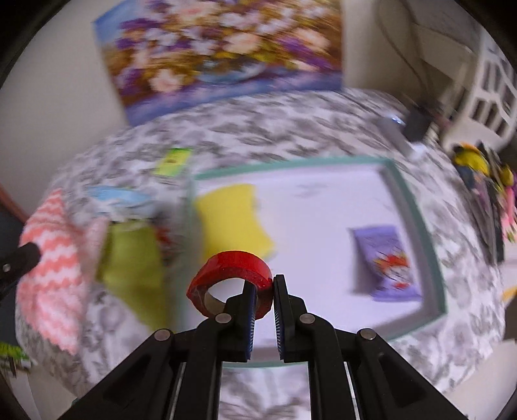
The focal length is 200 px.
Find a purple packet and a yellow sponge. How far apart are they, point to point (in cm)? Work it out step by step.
Purple packet: pixel (386, 262), depth ~ 18.0 cm
Yellow sponge: pixel (233, 216), depth ~ 21.6 cm
Offset in the image plane ~ 17.2 cm
Depth offset = 21.6 - 18.0 = 3.6 cm
Total distance = sqrt(offset in the image plane**2 + depth offset**2) = sqrt(17.2**2 + 3.6**2) = 17.6 cm
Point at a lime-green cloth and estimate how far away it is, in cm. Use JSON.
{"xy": [135, 268], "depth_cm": 19.6}
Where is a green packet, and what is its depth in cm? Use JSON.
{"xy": [174, 161], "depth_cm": 28.8}
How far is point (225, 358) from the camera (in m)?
0.065
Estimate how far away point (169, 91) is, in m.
0.376
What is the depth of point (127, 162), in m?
0.351
